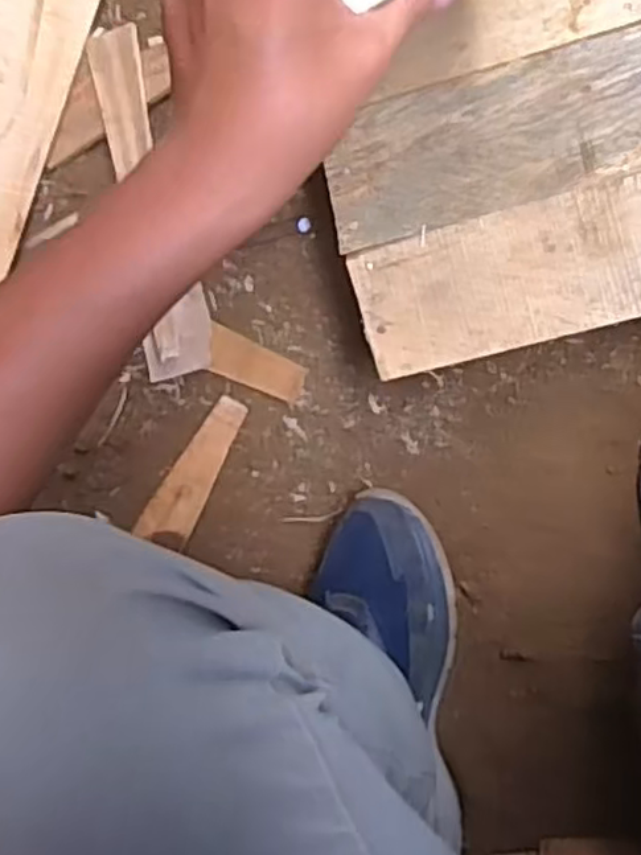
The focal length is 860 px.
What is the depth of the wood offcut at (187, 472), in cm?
70.6
